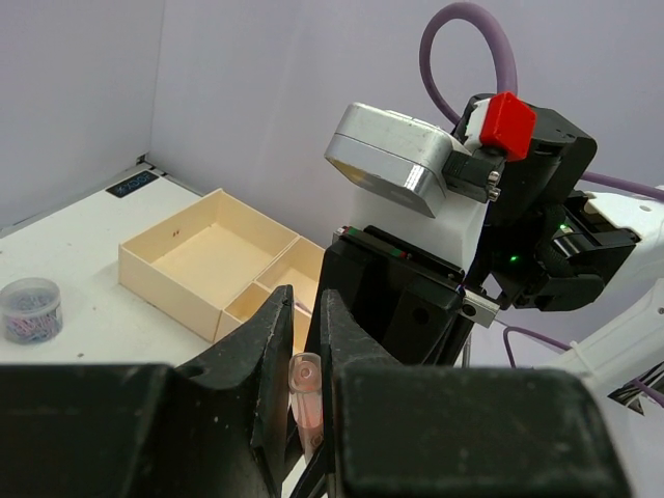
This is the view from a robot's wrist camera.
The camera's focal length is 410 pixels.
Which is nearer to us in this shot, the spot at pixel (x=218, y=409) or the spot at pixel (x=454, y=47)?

the spot at pixel (x=218, y=409)

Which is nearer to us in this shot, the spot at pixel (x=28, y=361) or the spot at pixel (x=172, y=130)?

the spot at pixel (x=28, y=361)

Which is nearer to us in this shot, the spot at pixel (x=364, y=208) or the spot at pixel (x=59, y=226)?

the spot at pixel (x=364, y=208)

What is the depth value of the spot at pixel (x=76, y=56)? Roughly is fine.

about 579 millimeters

